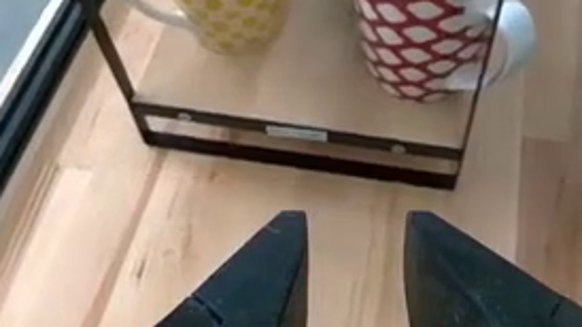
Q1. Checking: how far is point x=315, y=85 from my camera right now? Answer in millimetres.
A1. It's 420 mm away.

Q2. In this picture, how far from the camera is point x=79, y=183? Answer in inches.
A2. Its depth is about 17.7 in.

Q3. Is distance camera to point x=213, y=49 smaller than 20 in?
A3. yes

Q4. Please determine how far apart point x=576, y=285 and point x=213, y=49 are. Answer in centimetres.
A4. It's about 25.7 cm.

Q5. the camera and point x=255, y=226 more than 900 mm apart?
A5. no

